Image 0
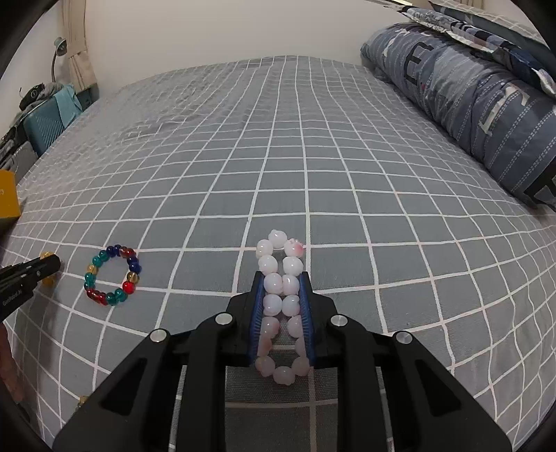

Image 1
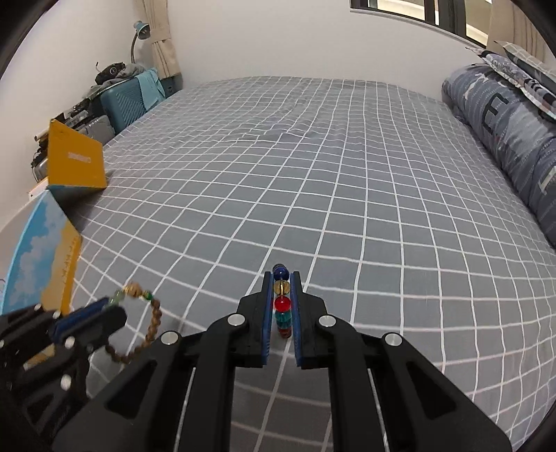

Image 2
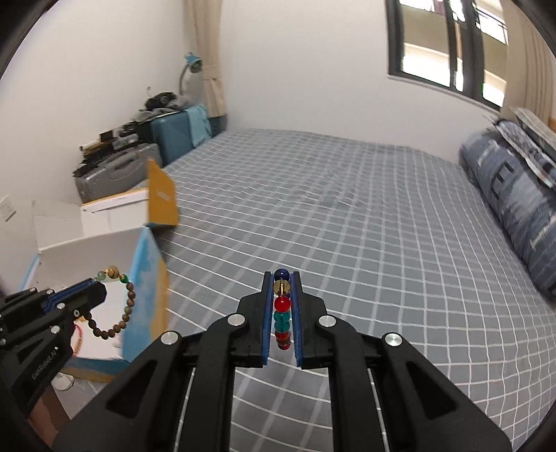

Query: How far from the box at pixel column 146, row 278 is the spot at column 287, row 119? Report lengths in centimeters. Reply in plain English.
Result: Somewhere around 111.7 cm.
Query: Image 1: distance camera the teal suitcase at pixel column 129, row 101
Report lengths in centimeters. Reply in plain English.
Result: About 72.0 cm.
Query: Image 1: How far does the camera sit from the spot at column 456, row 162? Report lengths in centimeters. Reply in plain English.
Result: It's roughly 39.7 cm from the lens.
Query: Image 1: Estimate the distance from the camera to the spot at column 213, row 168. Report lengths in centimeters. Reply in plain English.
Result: About 38.3 cm from the camera.
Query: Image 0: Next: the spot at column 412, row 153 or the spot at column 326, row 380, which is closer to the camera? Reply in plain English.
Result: The spot at column 326, row 380 is the nearer one.
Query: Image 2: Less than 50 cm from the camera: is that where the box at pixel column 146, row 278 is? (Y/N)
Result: Y
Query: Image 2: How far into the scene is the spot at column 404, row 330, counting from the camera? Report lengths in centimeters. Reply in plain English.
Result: Estimated at 27.5 cm.
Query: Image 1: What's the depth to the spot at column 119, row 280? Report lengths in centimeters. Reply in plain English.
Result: It's about 20.4 cm away.
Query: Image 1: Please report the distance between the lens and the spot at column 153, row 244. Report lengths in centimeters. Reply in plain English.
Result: Its depth is about 24.7 cm.
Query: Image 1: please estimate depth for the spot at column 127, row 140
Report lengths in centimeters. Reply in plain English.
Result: I'd say 61.0 cm.
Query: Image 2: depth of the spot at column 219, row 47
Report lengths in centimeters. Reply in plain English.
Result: Depth: 95.1 cm.
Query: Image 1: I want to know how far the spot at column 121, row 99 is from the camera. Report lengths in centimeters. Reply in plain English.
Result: The depth is 67.9 cm.
